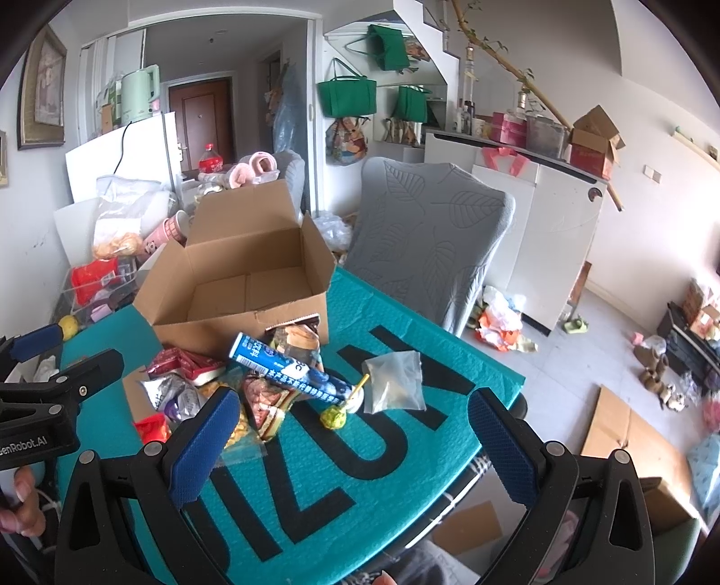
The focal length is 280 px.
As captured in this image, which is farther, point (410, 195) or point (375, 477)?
point (410, 195)

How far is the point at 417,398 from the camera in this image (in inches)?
11.16

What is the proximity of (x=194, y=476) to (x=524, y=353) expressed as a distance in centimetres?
164.2

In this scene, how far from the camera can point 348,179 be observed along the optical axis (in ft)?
7.196

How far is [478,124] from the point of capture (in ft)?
4.221

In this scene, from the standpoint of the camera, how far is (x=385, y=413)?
0.303m

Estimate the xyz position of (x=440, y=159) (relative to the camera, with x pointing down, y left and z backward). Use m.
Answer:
(-0.953, -0.553, -1.547)

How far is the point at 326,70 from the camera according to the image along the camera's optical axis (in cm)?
151.9

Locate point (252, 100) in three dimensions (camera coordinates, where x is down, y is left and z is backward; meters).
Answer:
(-2.502, 1.235, -2.488)

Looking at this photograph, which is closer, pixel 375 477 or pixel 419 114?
pixel 375 477

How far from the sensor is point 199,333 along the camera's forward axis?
12.01 inches

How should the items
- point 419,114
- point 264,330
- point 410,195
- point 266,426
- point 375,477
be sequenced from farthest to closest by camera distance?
point 419,114, point 410,195, point 264,330, point 266,426, point 375,477

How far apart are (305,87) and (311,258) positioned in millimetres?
1982

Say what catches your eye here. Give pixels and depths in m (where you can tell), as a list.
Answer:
- clear bag [396,383]
- grey chair [428,252]: 0.612 m
- blue tube [288,367]: 0.264 m

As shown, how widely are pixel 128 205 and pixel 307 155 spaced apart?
1.736m

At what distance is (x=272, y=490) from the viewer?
0.224 metres

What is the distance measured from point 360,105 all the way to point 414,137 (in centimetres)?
75.4

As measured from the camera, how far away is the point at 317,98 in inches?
63.87
